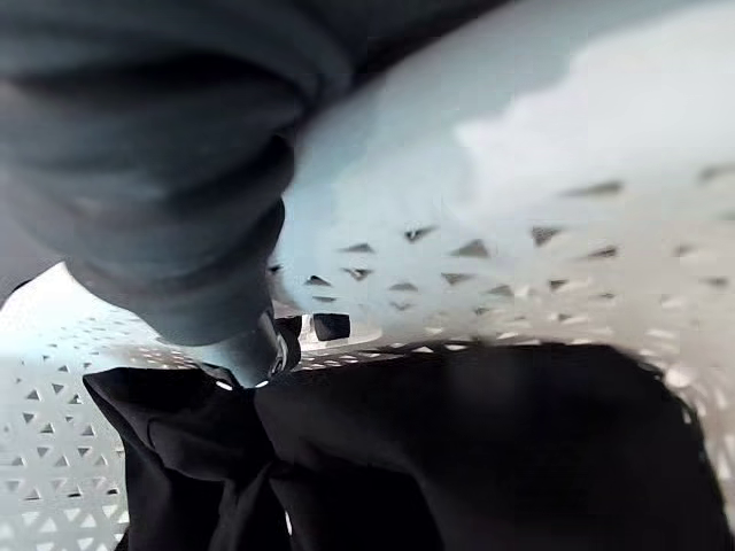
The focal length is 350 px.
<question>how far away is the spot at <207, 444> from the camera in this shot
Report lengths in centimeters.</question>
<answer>18.9</answer>
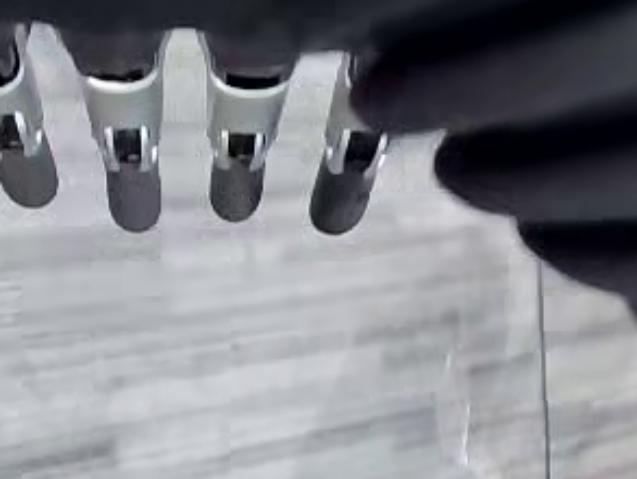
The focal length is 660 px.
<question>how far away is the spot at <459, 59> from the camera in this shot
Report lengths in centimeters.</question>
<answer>7.1</answer>
